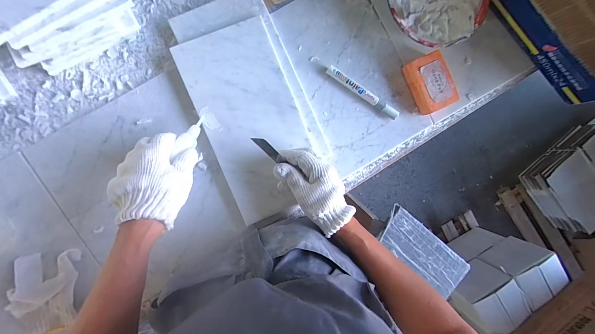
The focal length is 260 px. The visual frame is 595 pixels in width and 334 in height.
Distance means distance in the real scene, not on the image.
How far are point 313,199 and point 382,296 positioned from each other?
15.6 cm

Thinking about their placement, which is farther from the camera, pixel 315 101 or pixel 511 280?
pixel 511 280

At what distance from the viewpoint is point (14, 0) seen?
13.35 inches

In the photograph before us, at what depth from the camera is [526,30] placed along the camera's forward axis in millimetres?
464

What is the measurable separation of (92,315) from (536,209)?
171.9cm

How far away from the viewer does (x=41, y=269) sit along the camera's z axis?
0.41 m

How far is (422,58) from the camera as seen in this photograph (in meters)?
0.44

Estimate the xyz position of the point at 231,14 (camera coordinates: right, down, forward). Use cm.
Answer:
(-10.6, -24.6, 41.9)

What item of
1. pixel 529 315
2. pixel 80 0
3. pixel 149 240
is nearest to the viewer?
pixel 149 240

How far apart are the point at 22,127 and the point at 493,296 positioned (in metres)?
1.29

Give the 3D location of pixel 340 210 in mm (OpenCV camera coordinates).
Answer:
(60, 61, 365)

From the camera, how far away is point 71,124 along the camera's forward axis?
1.368 feet

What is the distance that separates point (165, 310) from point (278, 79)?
370 millimetres

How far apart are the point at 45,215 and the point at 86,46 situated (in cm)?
27.2

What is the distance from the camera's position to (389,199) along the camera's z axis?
1.33 m

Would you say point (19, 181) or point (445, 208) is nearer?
point (19, 181)

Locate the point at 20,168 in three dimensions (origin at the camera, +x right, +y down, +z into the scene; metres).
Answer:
(-0.429, 0.002, 0.405)

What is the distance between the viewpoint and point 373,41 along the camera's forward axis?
46.0 cm

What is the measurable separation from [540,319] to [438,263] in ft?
1.82

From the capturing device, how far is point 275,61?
42.2 cm

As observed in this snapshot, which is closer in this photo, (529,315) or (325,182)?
(325,182)

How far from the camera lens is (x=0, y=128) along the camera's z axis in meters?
0.41

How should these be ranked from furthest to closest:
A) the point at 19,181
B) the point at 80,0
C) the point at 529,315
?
the point at 529,315 → the point at 19,181 → the point at 80,0
